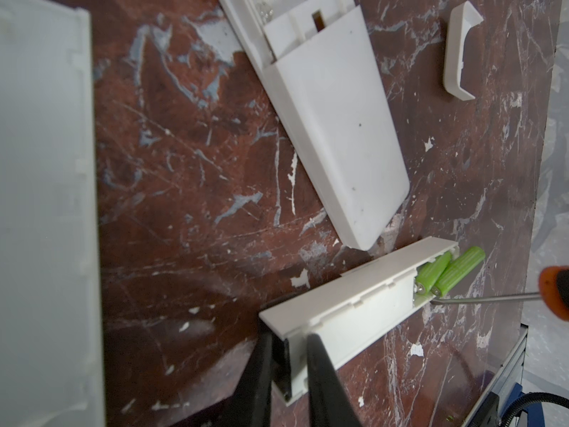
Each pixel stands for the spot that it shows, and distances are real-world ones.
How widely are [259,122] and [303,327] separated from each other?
0.255 ft

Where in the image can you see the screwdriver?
[485,298]

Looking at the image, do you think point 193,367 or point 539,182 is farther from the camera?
point 539,182

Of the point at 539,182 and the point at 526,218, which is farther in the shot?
the point at 539,182

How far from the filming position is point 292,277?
11.5 centimetres

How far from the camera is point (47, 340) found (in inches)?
2.61

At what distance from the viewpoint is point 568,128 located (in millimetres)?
408

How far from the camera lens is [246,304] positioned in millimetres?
102

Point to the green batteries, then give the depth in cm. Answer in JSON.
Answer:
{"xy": [460, 271], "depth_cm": 15.3}

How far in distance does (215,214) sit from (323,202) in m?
0.05

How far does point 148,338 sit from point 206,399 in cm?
3.6

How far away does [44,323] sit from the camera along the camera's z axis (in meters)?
0.07

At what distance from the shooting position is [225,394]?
3.99 inches

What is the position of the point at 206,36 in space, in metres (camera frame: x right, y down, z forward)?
(-0.027, -0.057, 0.082)

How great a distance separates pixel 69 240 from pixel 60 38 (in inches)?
1.91

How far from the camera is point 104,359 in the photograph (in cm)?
7.6

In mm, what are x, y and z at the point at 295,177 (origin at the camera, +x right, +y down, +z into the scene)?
(5, -16, 109)

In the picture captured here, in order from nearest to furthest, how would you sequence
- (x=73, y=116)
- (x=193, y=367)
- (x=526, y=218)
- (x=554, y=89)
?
(x=73, y=116), (x=193, y=367), (x=526, y=218), (x=554, y=89)

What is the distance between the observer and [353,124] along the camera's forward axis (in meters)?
0.10

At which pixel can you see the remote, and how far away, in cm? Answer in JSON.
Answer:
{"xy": [347, 300], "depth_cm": 10.7}
